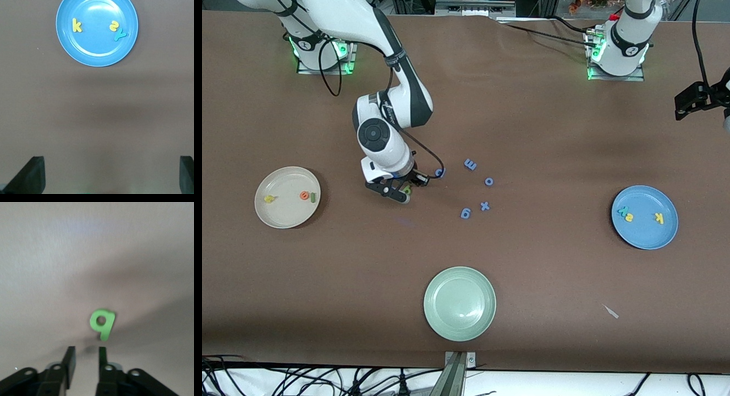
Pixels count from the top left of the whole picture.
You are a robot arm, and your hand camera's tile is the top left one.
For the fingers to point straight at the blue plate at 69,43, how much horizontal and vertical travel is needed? 13.5 cm left, then 10.4 cm up
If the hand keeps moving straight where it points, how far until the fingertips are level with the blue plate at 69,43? ~41.4 cm
